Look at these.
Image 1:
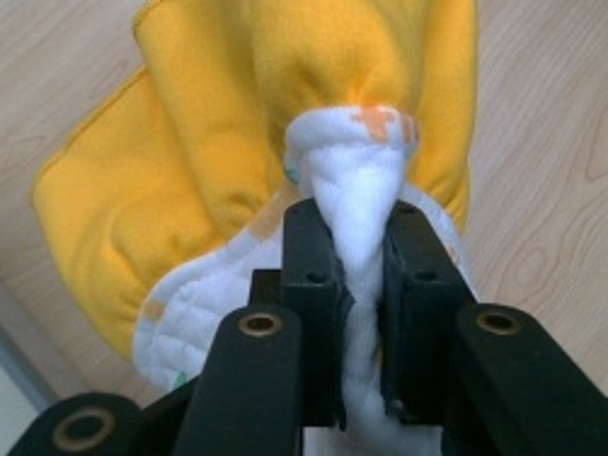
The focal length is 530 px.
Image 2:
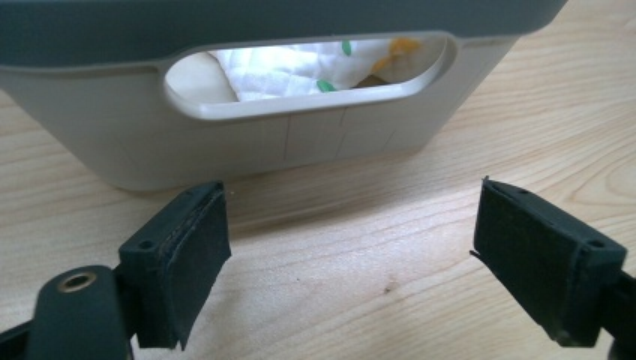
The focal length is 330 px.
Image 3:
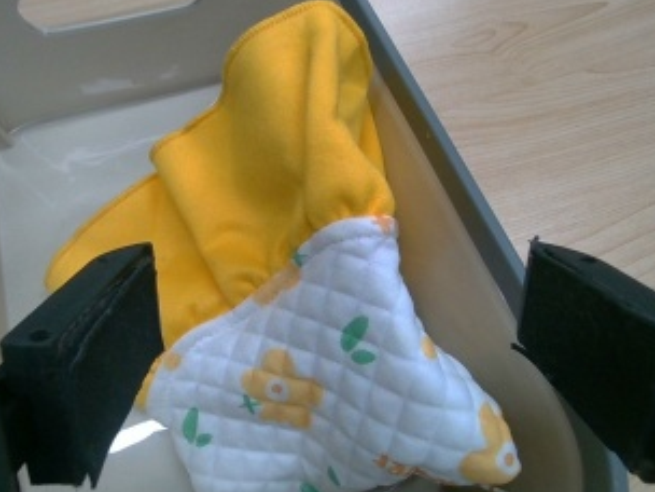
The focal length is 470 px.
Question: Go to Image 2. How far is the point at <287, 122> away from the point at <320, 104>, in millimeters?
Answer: 13 mm.

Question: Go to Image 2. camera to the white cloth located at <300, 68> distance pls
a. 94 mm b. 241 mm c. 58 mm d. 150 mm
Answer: d.

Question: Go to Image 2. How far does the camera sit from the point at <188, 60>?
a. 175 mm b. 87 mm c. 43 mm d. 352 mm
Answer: a.

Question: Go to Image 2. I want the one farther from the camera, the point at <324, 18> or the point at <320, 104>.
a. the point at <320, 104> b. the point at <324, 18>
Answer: a.

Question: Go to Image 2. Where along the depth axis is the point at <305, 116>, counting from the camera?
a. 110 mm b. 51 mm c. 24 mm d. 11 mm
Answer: a.

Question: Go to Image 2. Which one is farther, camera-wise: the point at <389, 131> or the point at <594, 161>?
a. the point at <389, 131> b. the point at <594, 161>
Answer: b.

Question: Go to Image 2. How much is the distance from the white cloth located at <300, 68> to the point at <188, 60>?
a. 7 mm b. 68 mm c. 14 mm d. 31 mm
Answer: b.

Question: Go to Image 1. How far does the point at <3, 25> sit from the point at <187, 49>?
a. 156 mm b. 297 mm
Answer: b.

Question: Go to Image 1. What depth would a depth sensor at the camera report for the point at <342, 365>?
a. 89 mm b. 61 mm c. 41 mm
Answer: a.

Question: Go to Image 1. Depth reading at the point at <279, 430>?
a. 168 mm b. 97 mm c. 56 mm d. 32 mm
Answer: c.

